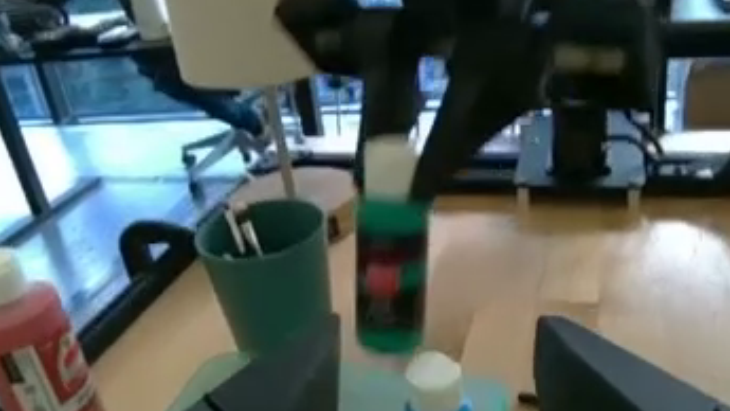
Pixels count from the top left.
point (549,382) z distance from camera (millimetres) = 96
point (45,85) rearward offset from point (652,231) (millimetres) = 3260
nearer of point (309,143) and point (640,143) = point (640,143)
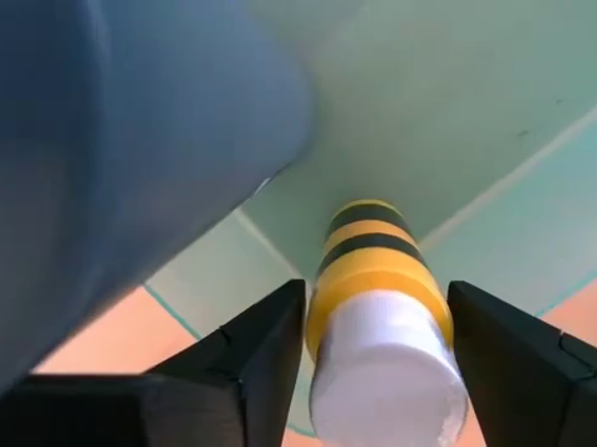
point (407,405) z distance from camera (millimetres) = 69
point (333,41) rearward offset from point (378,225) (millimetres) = 23
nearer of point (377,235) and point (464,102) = point (377,235)
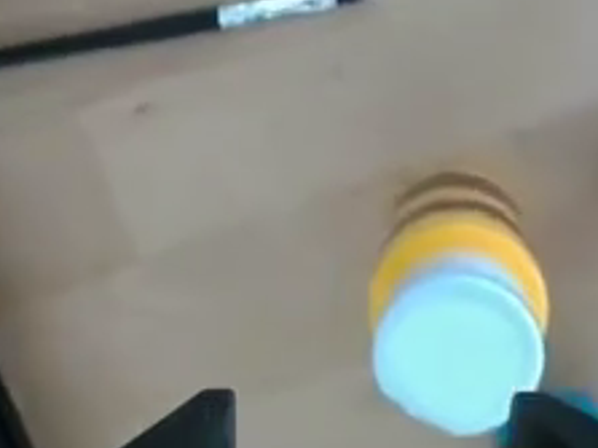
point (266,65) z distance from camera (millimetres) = 231
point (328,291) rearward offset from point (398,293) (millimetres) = 99
